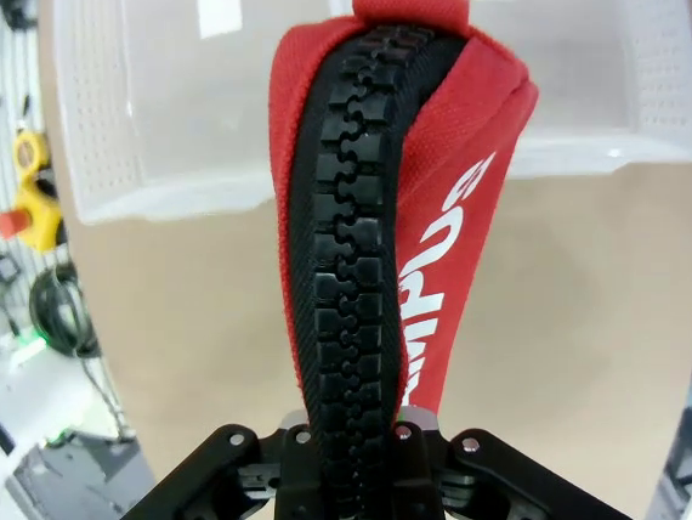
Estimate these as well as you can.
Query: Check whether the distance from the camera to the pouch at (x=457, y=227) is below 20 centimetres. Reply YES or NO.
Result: YES.
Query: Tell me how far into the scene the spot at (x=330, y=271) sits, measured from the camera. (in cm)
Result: 7.7 centimetres.
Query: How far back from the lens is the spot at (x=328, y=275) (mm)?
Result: 78 millimetres.
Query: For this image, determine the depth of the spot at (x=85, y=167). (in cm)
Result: 28.4 centimetres.
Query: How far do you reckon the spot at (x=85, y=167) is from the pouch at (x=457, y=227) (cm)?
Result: 28.5 centimetres.
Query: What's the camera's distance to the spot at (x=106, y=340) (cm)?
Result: 41.0 centimetres.
